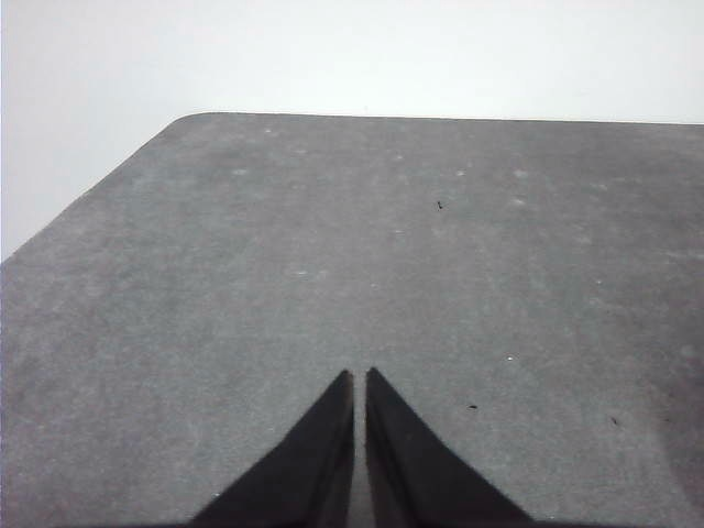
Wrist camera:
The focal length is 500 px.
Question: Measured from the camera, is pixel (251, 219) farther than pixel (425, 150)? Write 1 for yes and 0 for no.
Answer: 0

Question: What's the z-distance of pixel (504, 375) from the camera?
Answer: 29.0 cm.

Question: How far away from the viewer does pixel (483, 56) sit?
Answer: 66.3 cm.

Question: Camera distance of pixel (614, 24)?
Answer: 63.3 cm.

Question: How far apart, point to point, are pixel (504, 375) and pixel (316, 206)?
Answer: 25.1 cm.

